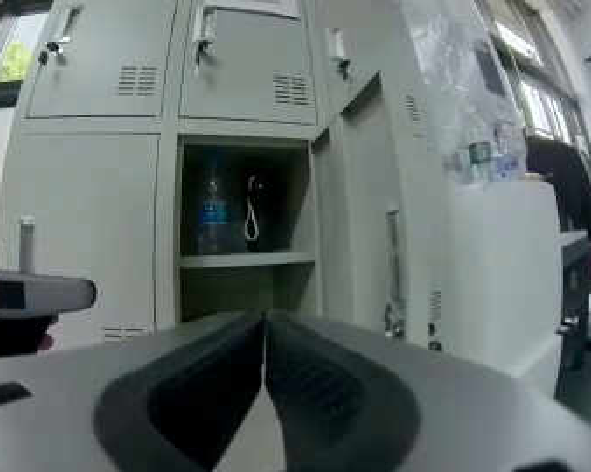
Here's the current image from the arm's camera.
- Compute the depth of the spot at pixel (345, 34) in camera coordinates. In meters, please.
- 0.51 meters.
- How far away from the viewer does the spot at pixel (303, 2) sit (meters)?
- 0.47 meters.
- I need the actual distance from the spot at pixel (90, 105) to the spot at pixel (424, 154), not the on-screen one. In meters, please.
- 0.69 meters.
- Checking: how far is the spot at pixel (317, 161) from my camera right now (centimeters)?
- 47 centimeters.
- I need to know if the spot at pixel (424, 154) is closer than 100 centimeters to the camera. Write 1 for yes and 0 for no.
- 1
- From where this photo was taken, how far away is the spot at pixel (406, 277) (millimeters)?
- 246 millimeters.
